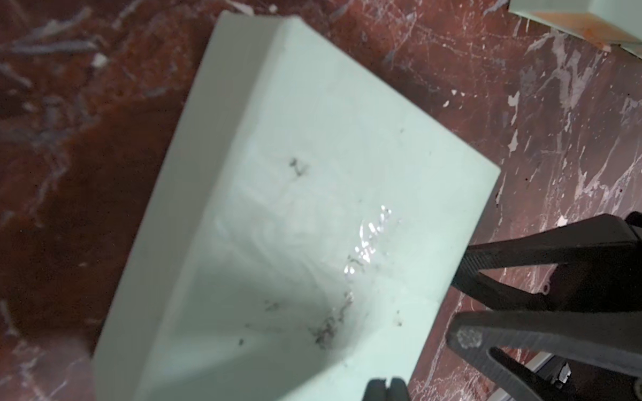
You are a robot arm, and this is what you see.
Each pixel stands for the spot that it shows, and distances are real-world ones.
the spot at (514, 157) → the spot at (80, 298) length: 8 inches.
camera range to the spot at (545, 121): 8 inches.
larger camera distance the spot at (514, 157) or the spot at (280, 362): The spot at (514, 157).
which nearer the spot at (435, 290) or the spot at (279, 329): The spot at (279, 329).
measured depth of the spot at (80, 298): 4 inches.
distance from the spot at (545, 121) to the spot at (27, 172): 9 inches.
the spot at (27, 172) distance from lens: 3 inches.
